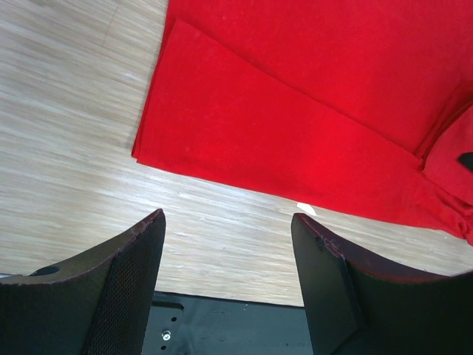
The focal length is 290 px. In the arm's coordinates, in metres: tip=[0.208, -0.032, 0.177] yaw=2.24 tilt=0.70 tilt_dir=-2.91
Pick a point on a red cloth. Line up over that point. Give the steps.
Red cloth: at (324, 103)
Going straight down, the gripper lands at: (177, 159)
Gap right in the picture ≈ 0.174 m
Gap up in the picture ≈ 0.057 m
Picture right, in the arm's axes = (cos(yaw), sin(yaw)) = (cos(2.24), sin(2.24)) = (-0.620, 0.784)
Picture up, in the arm's axes = (-sin(yaw), cos(yaw)) = (-0.784, -0.620)
Move = gap right × picture right + gap up × picture up = 0.174 × (-0.620, 0.784) + 0.057 × (-0.784, -0.620) = (-0.153, 0.101) m
Target = tip + move = (0.208, -0.032) + (-0.153, 0.101) = (0.055, 0.069) m
Distance to move = √((-0.153)² + 0.101²) = 0.183 m
Already lined up (within 0.02 m)? 0.183 ≥ 0.02, so no
